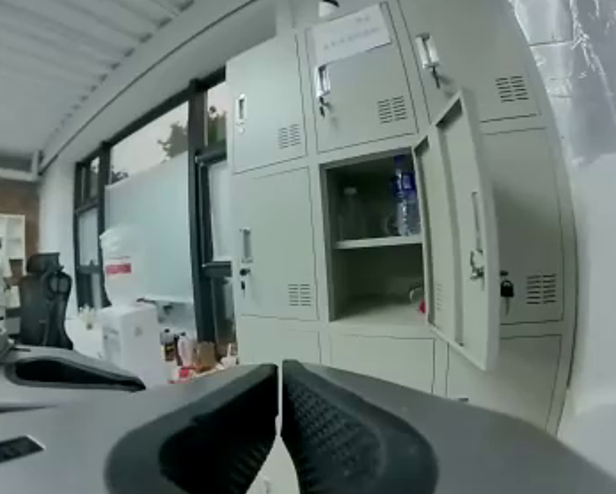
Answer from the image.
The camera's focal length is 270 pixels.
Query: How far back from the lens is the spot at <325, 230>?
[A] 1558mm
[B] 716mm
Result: [B]
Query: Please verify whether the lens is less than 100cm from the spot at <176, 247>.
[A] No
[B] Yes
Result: [A]
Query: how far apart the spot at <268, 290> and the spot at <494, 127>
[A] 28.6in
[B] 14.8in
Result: [A]
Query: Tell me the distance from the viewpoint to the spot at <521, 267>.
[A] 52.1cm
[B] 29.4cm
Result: [A]
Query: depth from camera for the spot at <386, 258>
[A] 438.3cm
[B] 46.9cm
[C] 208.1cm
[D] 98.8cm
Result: [D]
